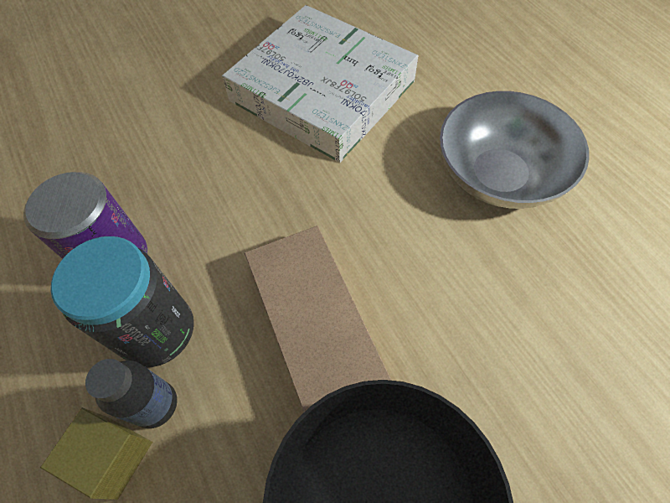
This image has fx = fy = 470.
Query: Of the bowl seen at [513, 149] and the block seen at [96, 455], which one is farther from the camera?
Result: the bowl
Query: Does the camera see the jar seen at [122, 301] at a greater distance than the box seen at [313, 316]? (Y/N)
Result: N
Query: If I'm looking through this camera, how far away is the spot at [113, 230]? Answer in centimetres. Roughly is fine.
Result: 45 cm
